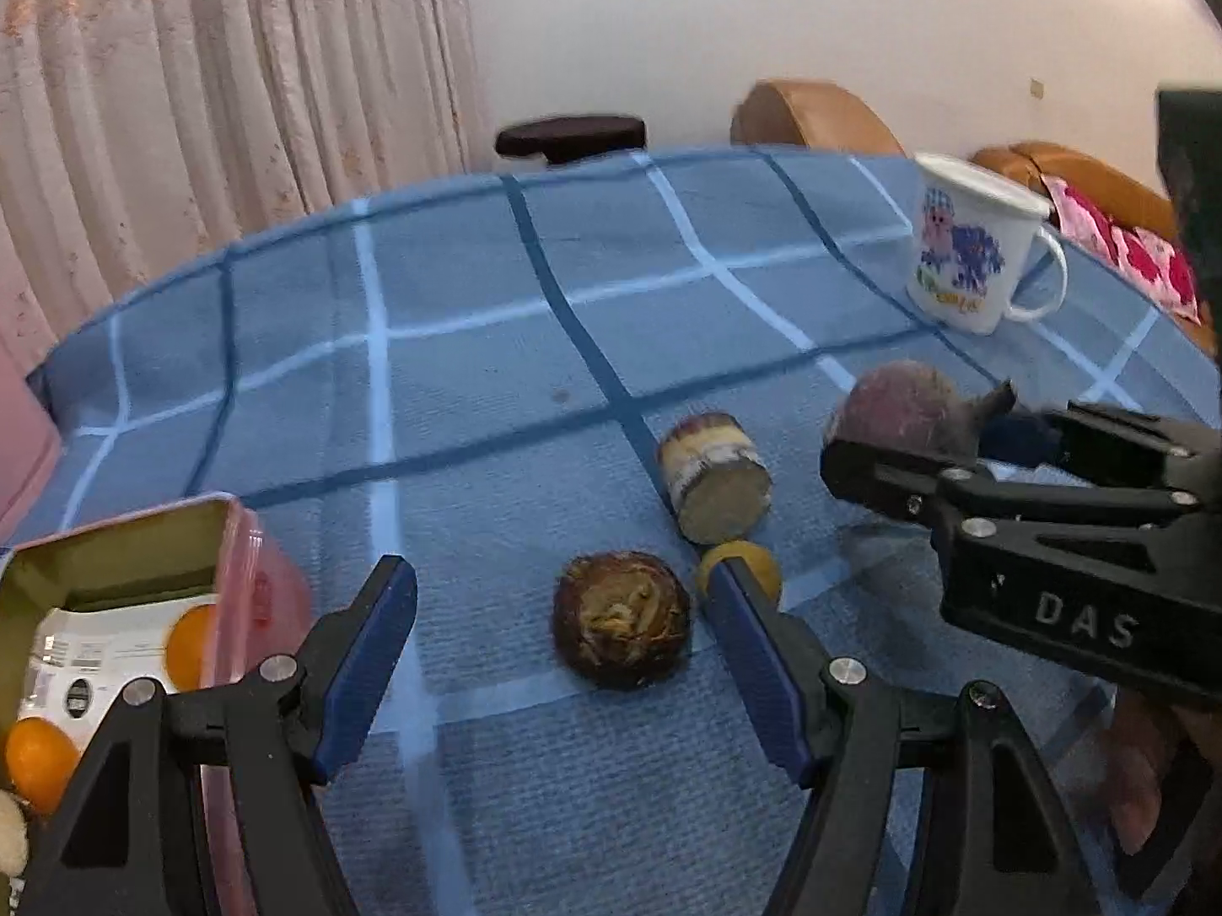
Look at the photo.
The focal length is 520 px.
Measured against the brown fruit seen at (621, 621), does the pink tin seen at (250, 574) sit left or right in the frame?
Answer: left
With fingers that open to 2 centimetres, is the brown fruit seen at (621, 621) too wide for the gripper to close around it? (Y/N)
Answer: Y
